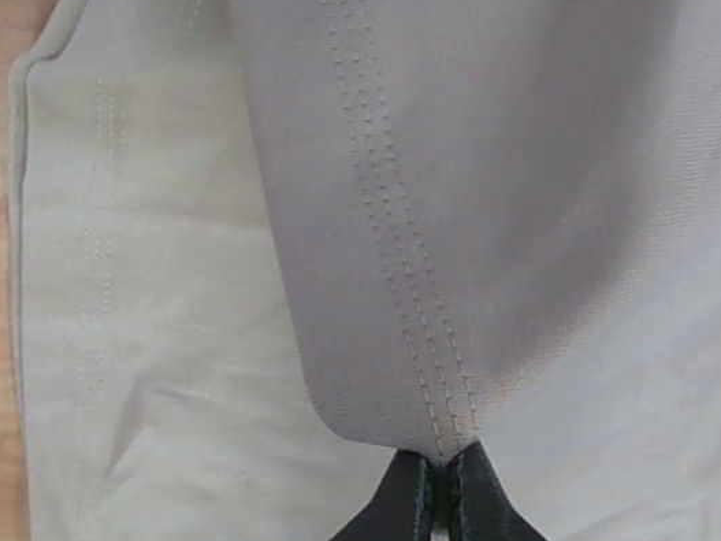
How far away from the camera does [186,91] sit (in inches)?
10.26

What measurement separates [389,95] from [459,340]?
0.156 ft

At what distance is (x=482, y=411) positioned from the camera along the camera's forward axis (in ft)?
0.467

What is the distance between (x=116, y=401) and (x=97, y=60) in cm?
10.9

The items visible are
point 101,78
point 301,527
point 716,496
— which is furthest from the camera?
point 716,496

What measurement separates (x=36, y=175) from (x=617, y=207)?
17.2 cm

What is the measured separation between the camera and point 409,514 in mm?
102

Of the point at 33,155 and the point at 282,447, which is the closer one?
the point at 33,155

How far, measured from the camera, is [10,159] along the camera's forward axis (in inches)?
10.32

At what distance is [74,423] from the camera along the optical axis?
0.299m

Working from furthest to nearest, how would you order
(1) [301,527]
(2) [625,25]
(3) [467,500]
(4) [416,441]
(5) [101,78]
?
(1) [301,527] → (5) [101,78] → (2) [625,25] → (4) [416,441] → (3) [467,500]

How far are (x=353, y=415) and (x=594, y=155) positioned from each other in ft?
0.231

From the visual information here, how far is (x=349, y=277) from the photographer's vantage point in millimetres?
152

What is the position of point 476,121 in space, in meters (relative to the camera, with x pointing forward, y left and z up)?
(0.169, -0.022, 0.028)

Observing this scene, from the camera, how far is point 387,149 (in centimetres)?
16.0

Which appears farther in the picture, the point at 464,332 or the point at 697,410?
the point at 697,410

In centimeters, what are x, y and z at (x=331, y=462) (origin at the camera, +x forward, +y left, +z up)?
(31.9, 1.0, -6.9)

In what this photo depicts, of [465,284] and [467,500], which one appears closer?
[467,500]

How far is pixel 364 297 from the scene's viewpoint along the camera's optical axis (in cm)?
15.0

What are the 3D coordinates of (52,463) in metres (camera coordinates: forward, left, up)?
(0.303, 0.102, -0.065)

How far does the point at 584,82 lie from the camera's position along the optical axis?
17.9 cm

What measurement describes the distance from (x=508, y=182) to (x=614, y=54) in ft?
0.133

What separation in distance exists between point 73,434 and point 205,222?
0.087 metres
